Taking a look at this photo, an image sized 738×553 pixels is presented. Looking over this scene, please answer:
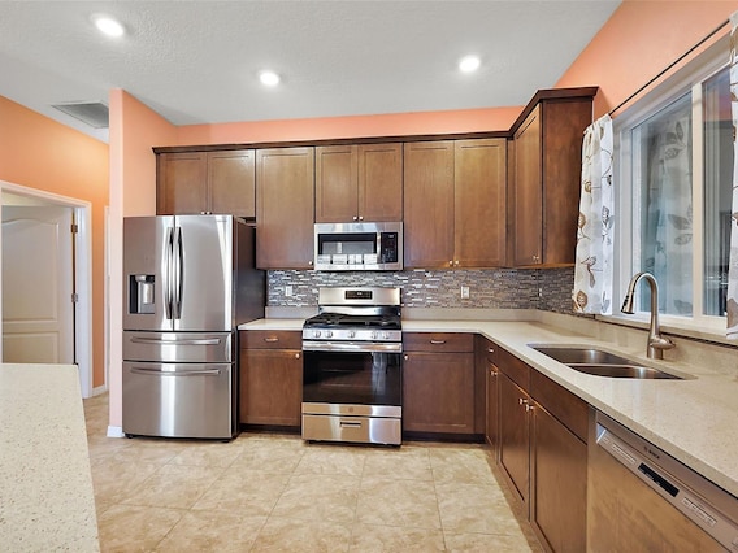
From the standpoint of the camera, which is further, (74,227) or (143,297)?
(74,227)

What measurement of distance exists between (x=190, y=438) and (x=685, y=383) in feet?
9.86

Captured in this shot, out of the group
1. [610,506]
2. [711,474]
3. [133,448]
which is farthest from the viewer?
[133,448]

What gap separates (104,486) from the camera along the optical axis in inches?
88.1

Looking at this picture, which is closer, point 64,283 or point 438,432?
point 438,432

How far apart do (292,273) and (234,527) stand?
209cm

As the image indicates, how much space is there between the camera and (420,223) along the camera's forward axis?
3199 millimetres

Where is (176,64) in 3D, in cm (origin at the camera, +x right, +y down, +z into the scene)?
(-135, -148, 259)

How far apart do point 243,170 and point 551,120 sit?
2.40 m

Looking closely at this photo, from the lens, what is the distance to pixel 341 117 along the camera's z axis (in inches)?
138

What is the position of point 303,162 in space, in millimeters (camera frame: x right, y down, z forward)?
(-570, -978, 3258)

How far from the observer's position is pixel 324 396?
2874 millimetres

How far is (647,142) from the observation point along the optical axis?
86.8 inches

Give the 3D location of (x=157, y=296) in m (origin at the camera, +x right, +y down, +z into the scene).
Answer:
(-1.61, 0.15, 2.83)

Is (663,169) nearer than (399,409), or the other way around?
(663,169)

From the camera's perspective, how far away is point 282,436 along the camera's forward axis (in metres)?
2.99

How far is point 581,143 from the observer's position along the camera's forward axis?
2.40 metres

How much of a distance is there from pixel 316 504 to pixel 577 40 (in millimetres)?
3199

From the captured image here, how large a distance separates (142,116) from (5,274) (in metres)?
2.13

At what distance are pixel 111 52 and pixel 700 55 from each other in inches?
126

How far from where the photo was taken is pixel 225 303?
9.34 feet

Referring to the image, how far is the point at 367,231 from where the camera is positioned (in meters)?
3.17

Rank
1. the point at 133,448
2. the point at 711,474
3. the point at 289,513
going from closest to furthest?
the point at 711,474, the point at 289,513, the point at 133,448
